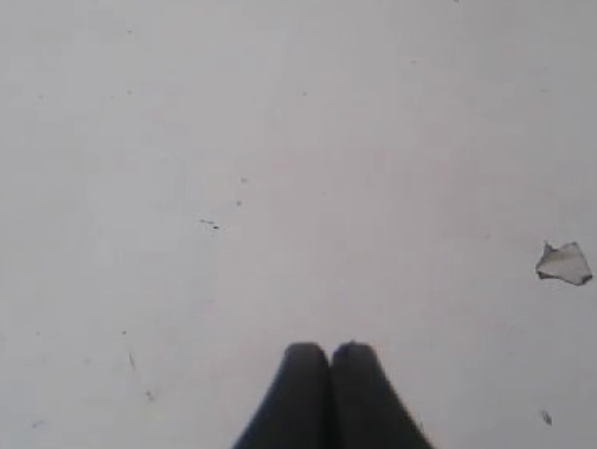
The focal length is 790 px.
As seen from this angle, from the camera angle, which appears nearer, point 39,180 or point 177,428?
point 177,428

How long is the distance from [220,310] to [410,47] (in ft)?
0.647

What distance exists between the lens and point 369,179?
13.68 inches

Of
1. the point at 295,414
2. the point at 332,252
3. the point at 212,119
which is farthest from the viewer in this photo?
the point at 212,119

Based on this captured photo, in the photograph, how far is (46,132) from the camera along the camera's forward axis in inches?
14.69

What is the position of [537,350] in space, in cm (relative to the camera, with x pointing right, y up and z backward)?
(8.4, -4.4, -28.2)

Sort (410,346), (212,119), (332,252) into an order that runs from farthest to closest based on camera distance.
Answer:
(212,119) > (332,252) > (410,346)

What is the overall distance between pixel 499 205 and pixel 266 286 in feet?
0.350

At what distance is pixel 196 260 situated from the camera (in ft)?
1.032

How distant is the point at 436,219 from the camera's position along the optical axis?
0.329 m

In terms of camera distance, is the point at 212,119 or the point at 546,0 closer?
the point at 212,119

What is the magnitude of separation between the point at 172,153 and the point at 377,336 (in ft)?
0.440

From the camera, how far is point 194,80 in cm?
40.1

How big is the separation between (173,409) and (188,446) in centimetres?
1.5

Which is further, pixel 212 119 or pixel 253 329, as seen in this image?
pixel 212 119

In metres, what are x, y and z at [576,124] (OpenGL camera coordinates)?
(0.132, 0.048, -0.374)

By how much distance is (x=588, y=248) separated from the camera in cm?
31.7

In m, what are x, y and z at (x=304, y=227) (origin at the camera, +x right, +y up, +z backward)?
(0.003, -0.001, -0.327)

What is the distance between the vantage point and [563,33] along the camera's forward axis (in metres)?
0.429

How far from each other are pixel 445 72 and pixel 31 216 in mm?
213

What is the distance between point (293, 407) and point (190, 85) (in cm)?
32.0

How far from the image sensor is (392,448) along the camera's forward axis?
0.285ft

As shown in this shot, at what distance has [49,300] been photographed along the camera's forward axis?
0.988 ft
